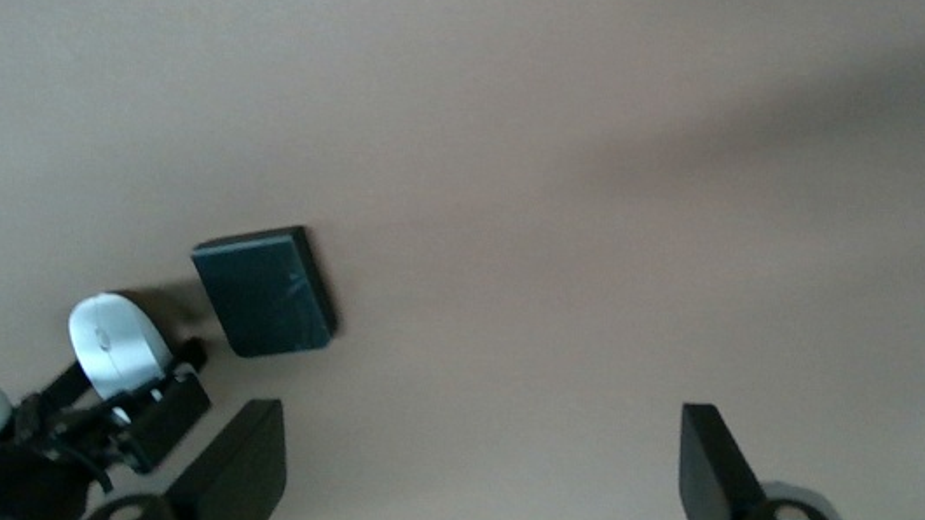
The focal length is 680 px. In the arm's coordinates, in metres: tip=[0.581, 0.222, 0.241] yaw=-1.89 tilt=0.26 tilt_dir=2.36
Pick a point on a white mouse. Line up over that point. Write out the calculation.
White mouse: pixel (123, 355)
Spot straight below the gripper: (557, 136)
Gap right in the image ≈ -0.275 m
Gap up in the image ≈ -0.138 m
Image right, in the arm's axes = (cos(yaw), sin(yaw)) = (cos(-1.89), sin(-1.89)) = (-0.314, -0.949)
Image up, in the arm's axes = (-sin(yaw), cos(yaw)) = (0.949, -0.314)
Move = gap right × image right + gap up × image up = -0.275 × (-0.314, -0.949) + (-0.138) × (0.949, -0.314) = (-0.045, 0.304) m
New position = tip + move = (0.581, 0.222) + (-0.045, 0.304) = (0.536, 0.526) m
Distance to move = √((-0.045)² + 0.304²) = 0.307 m
Lined up to begin with (within 0.02 m)? 0.307 ≥ 0.02, so no
